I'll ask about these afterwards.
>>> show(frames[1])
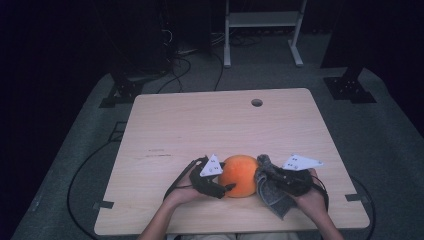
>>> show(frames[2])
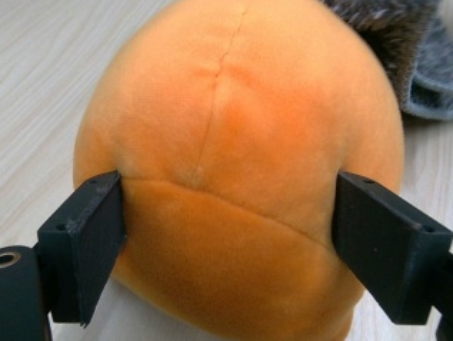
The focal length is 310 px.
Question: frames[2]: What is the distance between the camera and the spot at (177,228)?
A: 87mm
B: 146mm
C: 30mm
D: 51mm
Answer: A

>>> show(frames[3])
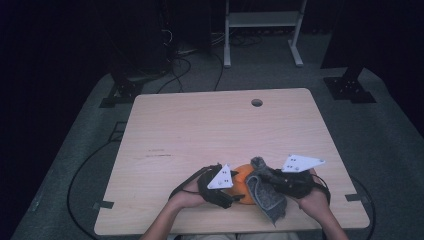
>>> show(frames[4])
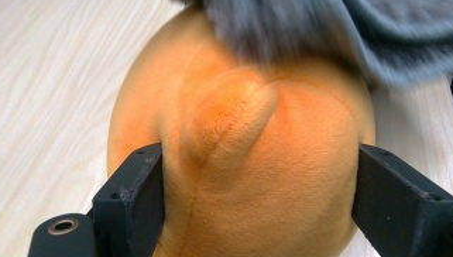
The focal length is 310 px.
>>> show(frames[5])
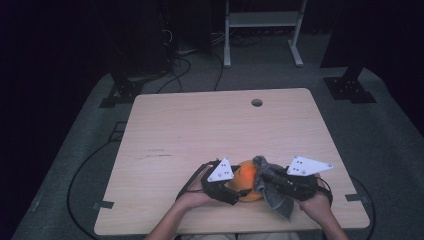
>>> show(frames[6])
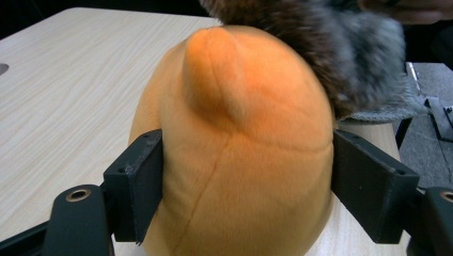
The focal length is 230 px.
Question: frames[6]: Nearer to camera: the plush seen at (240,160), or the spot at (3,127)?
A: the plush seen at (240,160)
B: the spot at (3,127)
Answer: A

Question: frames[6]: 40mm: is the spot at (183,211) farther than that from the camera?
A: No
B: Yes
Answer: B

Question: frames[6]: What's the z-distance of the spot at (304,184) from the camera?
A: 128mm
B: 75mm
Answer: B

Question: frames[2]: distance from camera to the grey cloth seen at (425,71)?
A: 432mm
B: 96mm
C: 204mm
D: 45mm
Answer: C

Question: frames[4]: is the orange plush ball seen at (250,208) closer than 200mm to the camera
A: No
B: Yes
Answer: B

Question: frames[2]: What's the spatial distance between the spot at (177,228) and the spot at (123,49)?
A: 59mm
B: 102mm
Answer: A

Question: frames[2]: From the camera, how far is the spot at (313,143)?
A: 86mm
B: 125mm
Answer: A

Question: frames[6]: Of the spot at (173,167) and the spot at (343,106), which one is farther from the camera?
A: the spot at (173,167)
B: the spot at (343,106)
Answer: B

